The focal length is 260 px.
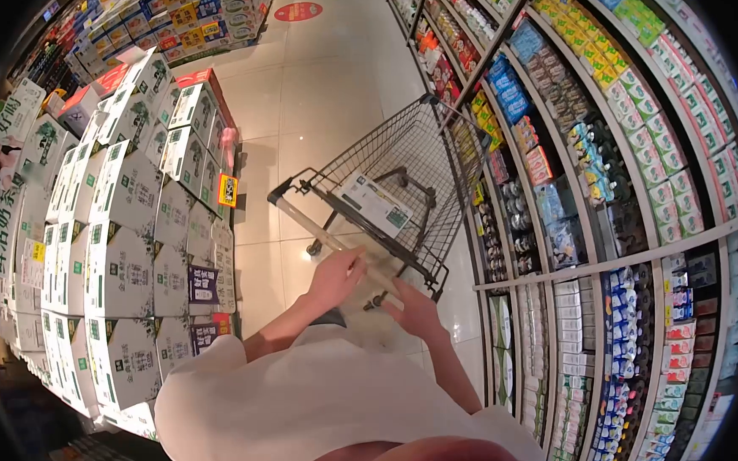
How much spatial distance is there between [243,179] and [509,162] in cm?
160.9

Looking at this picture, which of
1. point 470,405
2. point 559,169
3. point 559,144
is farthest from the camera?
point 559,169

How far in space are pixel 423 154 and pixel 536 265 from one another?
783 millimetres

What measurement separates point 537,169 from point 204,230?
5.202 ft

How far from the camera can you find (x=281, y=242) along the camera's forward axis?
58.99 inches

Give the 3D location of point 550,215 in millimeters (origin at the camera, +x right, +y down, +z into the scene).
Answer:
(809, -72, 962)

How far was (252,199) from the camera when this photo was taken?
152.1 centimetres

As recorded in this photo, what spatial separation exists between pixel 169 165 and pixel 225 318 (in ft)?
2.516

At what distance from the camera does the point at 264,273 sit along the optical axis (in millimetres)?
1430

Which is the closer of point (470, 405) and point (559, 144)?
point (470, 405)

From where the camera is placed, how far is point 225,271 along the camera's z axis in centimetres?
125.2

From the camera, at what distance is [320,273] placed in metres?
0.520

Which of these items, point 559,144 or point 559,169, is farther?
point 559,169

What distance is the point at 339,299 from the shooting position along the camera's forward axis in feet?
1.596

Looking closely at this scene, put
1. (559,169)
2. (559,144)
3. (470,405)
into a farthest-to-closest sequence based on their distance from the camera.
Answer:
(559,169)
(559,144)
(470,405)

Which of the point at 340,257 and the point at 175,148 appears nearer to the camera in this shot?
the point at 340,257

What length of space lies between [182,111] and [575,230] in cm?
176.1

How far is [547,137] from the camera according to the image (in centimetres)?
89.3

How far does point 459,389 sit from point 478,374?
1.292 metres

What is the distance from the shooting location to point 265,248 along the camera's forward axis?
4.856 ft

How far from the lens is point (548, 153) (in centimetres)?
93.2

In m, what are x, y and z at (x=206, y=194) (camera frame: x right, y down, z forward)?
(-0.775, -0.178, 1.067)

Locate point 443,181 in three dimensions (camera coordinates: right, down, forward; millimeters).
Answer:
(356, -232, 1197)
